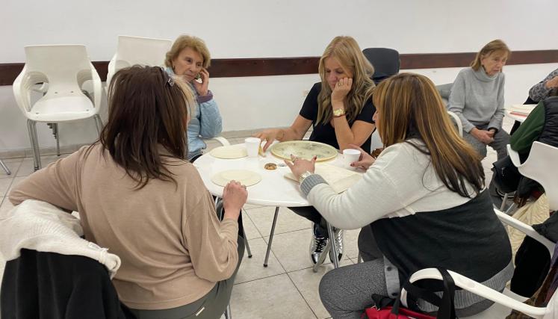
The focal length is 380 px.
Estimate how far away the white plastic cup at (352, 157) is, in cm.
159.1
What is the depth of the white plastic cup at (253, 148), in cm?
169.1
